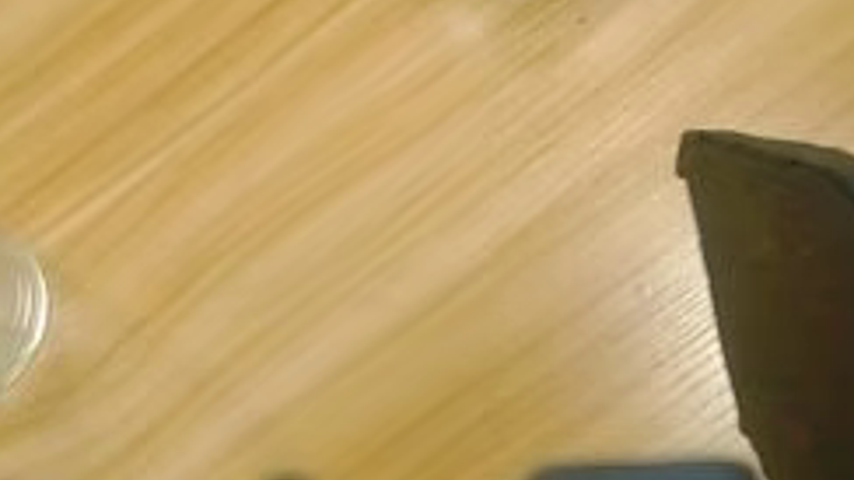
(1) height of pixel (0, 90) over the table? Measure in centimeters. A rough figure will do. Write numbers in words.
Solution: zero centimetres
